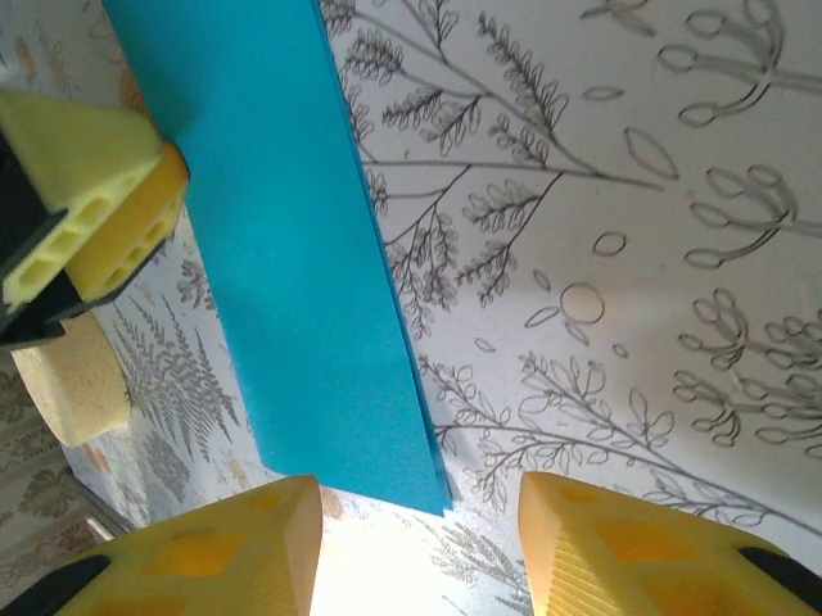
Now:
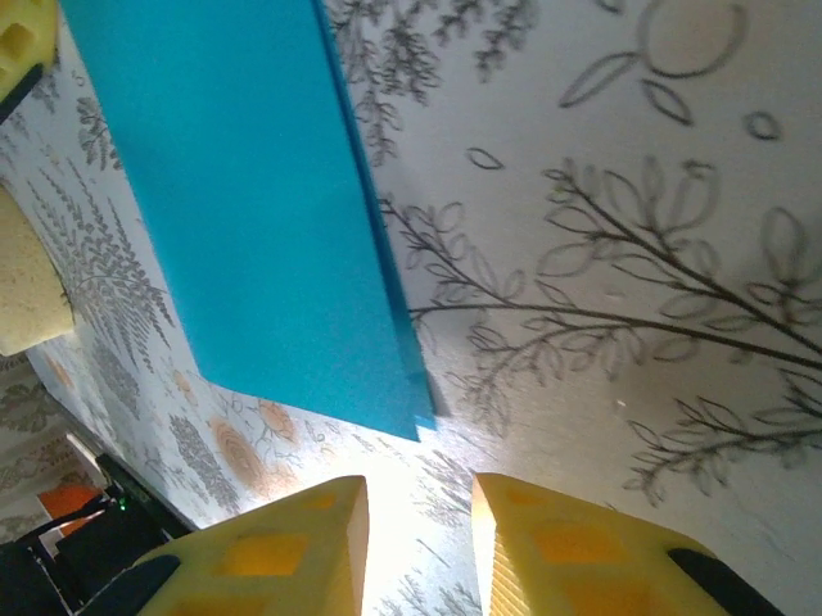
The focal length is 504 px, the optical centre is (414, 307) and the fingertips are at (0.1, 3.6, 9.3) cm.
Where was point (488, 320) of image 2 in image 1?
[490, 435]
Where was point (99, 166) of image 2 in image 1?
[192, 304]
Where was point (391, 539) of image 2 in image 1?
[421, 598]
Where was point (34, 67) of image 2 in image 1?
[159, 243]
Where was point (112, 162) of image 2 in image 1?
[205, 304]
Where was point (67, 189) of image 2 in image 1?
[154, 315]
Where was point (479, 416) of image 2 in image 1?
[487, 497]
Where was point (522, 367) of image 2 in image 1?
[512, 465]
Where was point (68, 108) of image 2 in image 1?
[173, 264]
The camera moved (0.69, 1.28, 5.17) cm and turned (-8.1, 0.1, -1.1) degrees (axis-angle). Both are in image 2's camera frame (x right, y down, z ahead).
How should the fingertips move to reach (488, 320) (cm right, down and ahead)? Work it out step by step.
Match in image 1: (490, 435)
Lens distortion: small
With the camera's turn undone = (490, 435) rotated by (8.1, -0.1, 1.1) degrees = (485, 363)
Parallax in y = 363 - 320 = 43 px
Pixels from centre = 363 - 307 = 56 px
Depth = (focal length * move down - pixels from centre * move ahead) / parallax = (504 * 1.28 - 56 * 5.17) / 43 = (645.12 - 289.52) / 43 = 355.6 / 43 = 8.3 cm
Right of the camera = (x - centre x) * depth / focal length = (488 - 414) * 8.3 / 504 = 1.2 cm
Down from the camera = (y - centre y) * depth / focal length = (320 - 307) * 8.3 / 504 = 0.2 cm
Offset = (right, down, depth) - fingertips = (1.2, 0.2, 8.3) - (0.1, 3.6, 9.3) = (1.1, -3.4, -1.0) cm
Would the fingertips close on that exact spot? no
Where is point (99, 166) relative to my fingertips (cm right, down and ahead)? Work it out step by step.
Match in image 1: (192, 304)
Lens distortion: small
With the camera's turn undone = (192, 304) rotated by (8.1, -0.1, 1.1) degrees = (189, 228)
Parallax in x = 189 - 99 = 90 px
Pixels from centre = 189 - 414 = -225 px
Depth = (focal length * move right - pixels from centre * move ahead) / parallax = (504 * 0.69 - (-225) * 5.17) / 90 = (347.76 - (-1163.25)) / 90 = 1511.01 / 90 = 16.8 cm
Right of the camera: about -10.7 cm
Down from the camera: about -4.8 cm
Offset = (right, down, depth) - fingertips = (-10.7, -4.8, 16.8) - (0.1, 3.6, 9.3) = (-10.8, -8.4, 7.5) cm
Would the fingertips close on that exact spot? no
